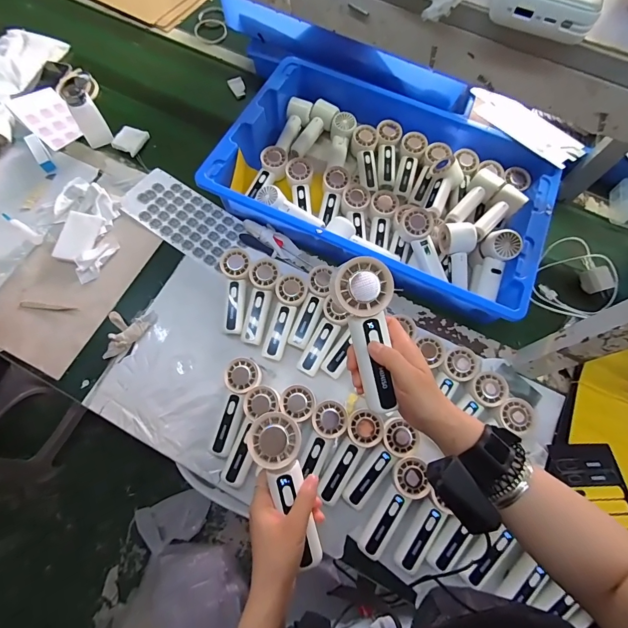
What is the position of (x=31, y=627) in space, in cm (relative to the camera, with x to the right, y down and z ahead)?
(-91.6, 101.0, 126.4)

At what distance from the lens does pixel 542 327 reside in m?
0.728

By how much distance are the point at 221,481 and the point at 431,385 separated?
424 millimetres

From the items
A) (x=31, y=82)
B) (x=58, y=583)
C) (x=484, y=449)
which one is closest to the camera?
(x=484, y=449)

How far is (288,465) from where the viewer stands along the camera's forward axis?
411mm

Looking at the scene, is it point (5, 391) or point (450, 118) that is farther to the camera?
point (5, 391)

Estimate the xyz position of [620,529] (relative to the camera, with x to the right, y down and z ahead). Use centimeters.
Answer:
(28.1, 19.6, 35.1)

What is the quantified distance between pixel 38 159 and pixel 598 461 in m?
1.263

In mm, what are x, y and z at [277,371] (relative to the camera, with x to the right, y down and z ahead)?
(-66, 102, 674)

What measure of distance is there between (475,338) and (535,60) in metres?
0.514

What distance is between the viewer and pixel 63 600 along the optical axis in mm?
1316

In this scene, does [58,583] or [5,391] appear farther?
[58,583]

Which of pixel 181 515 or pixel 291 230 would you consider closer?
pixel 291 230

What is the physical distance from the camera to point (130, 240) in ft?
2.494

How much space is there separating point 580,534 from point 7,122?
1282 millimetres

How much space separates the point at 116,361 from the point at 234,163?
0.441 m

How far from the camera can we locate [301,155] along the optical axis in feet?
2.757

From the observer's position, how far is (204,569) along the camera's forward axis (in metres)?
1.116

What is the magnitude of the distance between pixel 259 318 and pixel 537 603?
588 mm

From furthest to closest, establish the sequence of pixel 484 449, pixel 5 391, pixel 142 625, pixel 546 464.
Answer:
pixel 5 391
pixel 142 625
pixel 546 464
pixel 484 449

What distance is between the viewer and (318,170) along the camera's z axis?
33.06 inches

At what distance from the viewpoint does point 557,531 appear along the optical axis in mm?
365

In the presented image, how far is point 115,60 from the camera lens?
3.293ft
